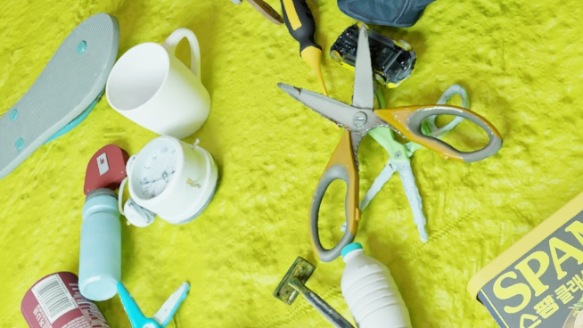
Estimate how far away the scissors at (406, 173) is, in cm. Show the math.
Opposite edges: (465, 88), (419, 236)
True size across the line of sight ≈ 14.1 cm
Size in the image = √((465 − 419)² + (236 − 88)²) = 155 px
Focal length ≈ 820 px
Depth = focal length × true size / size in the image = 820 × 14.1 / 155 = 74.6 cm
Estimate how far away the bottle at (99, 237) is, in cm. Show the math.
Opposite edges: (99, 189), (99, 300)
True size across the line of sight ≈ 11.5 cm
Size in the image = 300 − 189 = 111 px
Depth = focal length × true size / size in the image = 820 × 11.5 / 111 = 85.0 cm
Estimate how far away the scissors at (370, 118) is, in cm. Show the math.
Opposite edges: (311, 245), (493, 125)
True size across the line of sight ≈ 19.6 cm
Size in the image = √((493 − 311)² + (245 − 125)²) = 218 px
Depth = focal length × true size / size in the image = 820 × 19.6 / 218 = 73.7 cm
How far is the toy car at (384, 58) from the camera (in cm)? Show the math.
Opposite edges: (338, 36), (411, 73)
True size across the line of sight ≈ 8.1 cm
Size in the image = √((411 − 338)² + (73 − 36)²) = 82 px
Depth = focal length × true size / size in the image = 820 × 8.1 / 82 = 81.0 cm
